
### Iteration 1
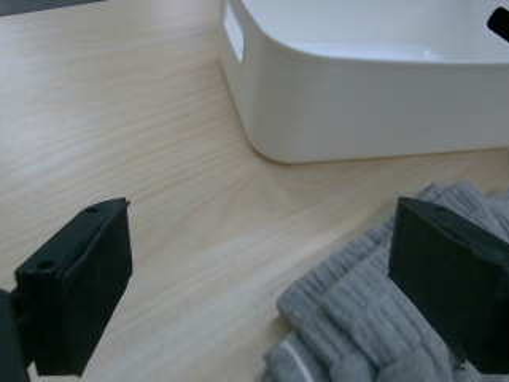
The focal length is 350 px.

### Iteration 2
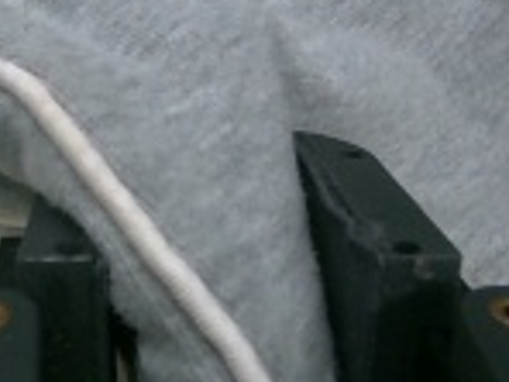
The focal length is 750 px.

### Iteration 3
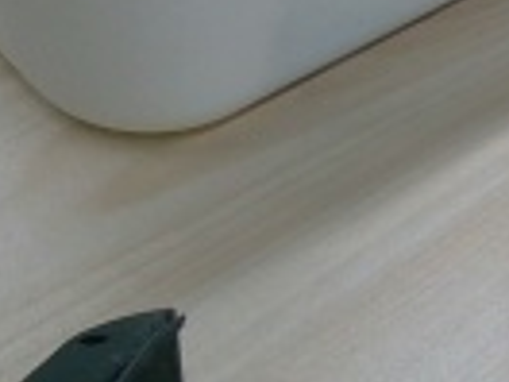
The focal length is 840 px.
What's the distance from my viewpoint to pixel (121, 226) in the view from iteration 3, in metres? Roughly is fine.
0.19 m
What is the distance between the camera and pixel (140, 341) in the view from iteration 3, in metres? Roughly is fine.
0.08 m
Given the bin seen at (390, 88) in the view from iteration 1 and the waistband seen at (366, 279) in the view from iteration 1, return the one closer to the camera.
The waistband
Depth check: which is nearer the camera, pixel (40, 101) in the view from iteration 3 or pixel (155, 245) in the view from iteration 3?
Pixel (155, 245) in the view from iteration 3
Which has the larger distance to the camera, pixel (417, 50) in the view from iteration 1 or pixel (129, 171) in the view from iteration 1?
Pixel (417, 50) in the view from iteration 1
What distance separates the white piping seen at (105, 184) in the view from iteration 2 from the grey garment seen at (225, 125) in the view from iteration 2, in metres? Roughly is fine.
0.02 m
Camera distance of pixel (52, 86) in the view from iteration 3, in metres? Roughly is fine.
0.20 m
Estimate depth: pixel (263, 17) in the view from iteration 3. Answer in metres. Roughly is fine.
0.19 m
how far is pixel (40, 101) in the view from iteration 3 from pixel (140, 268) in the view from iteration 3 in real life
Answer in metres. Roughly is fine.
0.06 m
